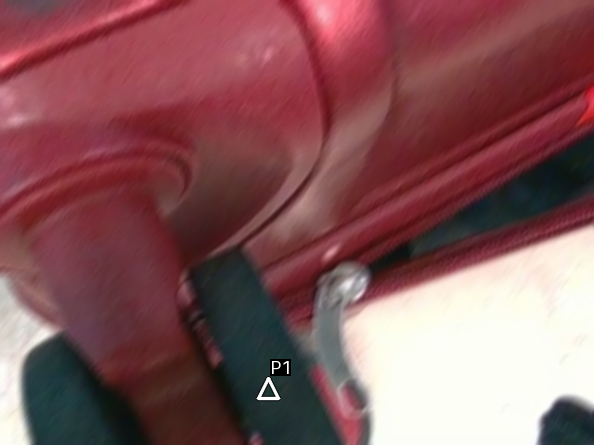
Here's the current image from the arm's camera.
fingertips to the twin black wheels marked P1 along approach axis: 2.2 centimeters
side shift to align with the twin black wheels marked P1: right: 0.6 centimeters
